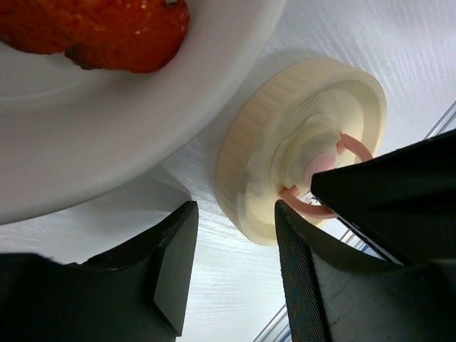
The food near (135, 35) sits 0.056 metres from the camera.
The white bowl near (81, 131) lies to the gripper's left.
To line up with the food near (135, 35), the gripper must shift left.
